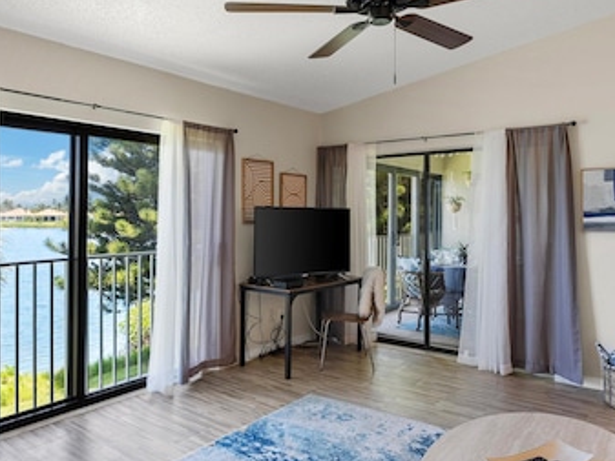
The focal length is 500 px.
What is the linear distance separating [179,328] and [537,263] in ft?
9.75

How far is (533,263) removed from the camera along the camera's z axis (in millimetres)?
4224

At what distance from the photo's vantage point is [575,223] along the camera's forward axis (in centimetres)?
411

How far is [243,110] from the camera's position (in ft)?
15.4

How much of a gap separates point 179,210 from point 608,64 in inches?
139

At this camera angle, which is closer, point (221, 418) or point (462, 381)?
point (221, 418)

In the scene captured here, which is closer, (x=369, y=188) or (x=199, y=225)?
(x=199, y=225)

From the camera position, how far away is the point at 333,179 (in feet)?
18.0

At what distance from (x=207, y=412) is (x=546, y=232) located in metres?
3.02

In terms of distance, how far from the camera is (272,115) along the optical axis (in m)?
5.03

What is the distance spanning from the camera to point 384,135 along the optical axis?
519 cm

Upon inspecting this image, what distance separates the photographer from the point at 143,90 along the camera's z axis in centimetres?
378

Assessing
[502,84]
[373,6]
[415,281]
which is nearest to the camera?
[373,6]

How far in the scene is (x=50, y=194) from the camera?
133 inches

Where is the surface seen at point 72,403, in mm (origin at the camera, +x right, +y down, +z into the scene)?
(-1646, 1209, 3504)

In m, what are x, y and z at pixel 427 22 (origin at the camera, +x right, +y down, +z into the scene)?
(0.55, -0.96, 2.30)

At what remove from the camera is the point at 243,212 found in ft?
15.4

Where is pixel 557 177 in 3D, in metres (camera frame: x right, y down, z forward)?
(2.03, -0.43, 4.10)

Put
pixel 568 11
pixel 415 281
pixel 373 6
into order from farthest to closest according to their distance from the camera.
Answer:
pixel 415 281, pixel 568 11, pixel 373 6

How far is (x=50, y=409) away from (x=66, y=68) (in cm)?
230

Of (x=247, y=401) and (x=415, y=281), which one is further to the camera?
(x=415, y=281)

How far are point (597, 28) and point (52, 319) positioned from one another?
466 cm

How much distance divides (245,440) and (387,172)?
329 centimetres
